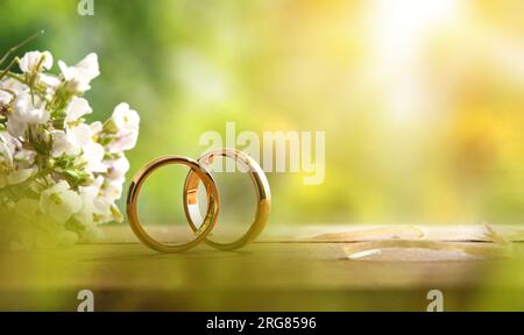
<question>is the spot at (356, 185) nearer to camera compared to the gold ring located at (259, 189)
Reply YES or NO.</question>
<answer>NO</answer>
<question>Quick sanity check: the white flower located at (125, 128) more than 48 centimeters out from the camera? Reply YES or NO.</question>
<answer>NO</answer>
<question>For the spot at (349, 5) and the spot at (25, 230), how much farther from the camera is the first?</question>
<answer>4.1 centimeters</answer>
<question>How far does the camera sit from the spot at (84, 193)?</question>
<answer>26.0 centimeters</answer>
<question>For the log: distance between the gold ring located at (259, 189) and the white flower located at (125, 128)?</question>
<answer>3.4 centimeters</answer>
